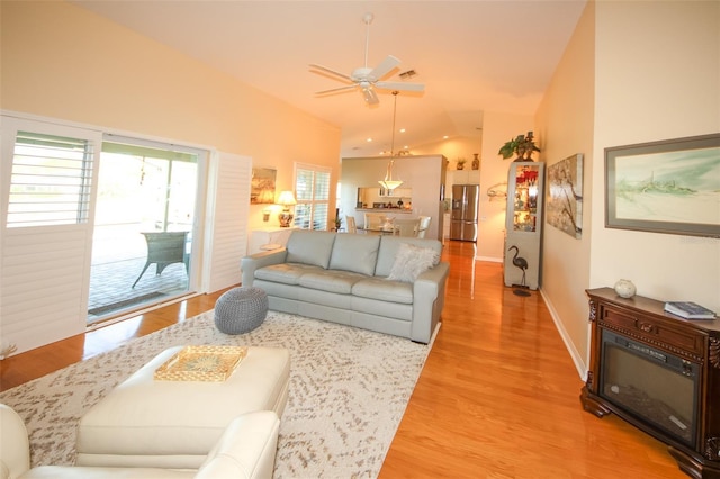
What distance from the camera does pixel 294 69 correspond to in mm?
4457

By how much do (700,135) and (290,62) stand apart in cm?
425

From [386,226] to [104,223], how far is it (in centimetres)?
508

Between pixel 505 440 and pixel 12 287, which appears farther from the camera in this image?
pixel 12 287

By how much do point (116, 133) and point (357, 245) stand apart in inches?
114

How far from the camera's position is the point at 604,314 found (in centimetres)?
212

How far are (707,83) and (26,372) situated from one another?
521cm

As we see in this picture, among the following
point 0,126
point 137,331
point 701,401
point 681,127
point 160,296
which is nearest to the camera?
point 701,401

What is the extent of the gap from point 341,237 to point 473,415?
8.47 ft

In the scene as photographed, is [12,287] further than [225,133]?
No

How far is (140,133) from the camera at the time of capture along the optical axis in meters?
3.46

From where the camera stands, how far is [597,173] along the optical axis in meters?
2.50

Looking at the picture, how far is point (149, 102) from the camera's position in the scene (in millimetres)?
3523

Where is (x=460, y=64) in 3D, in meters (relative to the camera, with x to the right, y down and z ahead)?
(1.45, -2.53, 4.48)

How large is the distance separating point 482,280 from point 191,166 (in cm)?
520

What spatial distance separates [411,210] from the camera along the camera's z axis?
930 cm

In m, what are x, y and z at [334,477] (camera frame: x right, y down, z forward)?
(-0.13, 1.20, 1.57)

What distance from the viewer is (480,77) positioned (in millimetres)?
4930

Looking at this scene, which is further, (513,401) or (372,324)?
(372,324)

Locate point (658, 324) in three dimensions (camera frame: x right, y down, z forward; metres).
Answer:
(1.75, 0.50, 1.81)

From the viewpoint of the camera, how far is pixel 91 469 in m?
1.04

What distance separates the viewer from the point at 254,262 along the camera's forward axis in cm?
385

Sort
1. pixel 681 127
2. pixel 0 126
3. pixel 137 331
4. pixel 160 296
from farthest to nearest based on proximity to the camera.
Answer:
1. pixel 160 296
2. pixel 137 331
3. pixel 0 126
4. pixel 681 127
